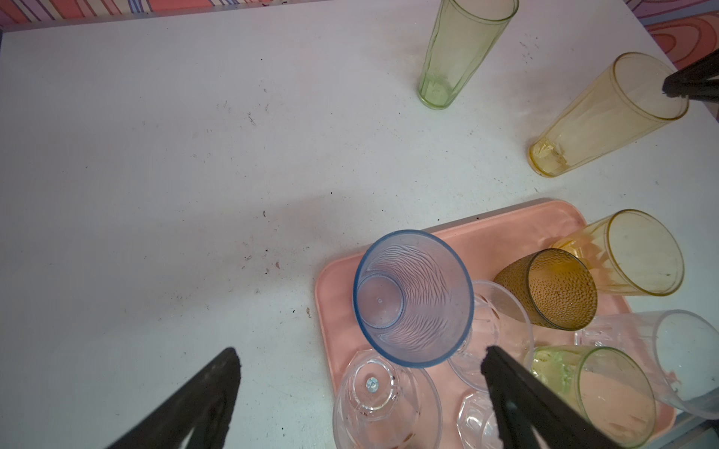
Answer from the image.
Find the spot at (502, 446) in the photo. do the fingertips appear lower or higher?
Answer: Higher.
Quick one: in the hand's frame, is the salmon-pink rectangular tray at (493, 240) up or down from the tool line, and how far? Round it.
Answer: Down by 0.09 m.
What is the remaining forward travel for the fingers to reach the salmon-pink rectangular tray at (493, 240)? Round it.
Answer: Approximately 0.23 m.
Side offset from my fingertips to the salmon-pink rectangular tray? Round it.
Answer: Right by 0.18 m.
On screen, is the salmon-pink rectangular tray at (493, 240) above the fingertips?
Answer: Yes.
